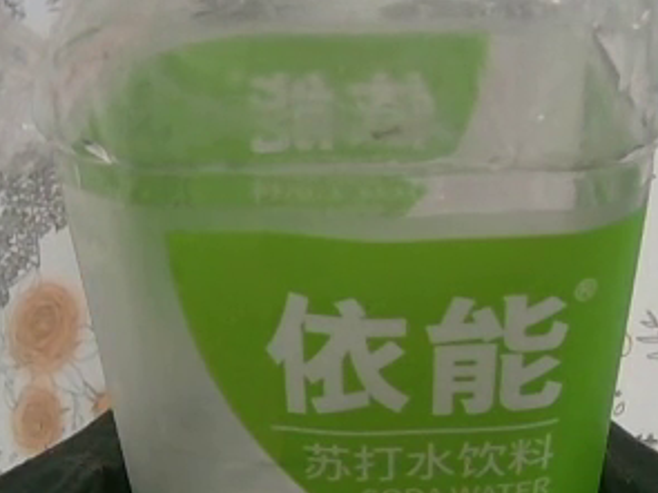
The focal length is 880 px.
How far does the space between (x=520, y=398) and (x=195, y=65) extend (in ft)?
0.132

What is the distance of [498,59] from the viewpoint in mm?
68

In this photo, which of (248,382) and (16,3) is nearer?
(248,382)

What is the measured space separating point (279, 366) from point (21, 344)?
1.162 ft

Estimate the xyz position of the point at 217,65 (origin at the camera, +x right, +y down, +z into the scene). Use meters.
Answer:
(-0.009, -0.014, 0.069)

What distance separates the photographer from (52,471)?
99 millimetres

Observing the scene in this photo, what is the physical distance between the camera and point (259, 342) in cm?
7.7

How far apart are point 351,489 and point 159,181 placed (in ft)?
0.114

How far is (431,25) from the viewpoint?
0.068 m

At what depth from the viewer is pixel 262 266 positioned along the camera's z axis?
0.073 metres

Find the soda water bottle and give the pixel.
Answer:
(366, 416)

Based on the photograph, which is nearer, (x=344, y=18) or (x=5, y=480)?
(x=344, y=18)

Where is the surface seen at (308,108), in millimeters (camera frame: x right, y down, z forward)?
(-2, -11, 69)

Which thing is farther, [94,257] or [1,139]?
[1,139]

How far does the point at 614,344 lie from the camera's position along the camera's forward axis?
8.2cm

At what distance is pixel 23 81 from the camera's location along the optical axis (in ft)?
1.287

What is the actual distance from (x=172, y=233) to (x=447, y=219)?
23mm

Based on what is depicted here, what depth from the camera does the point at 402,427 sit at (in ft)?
0.261
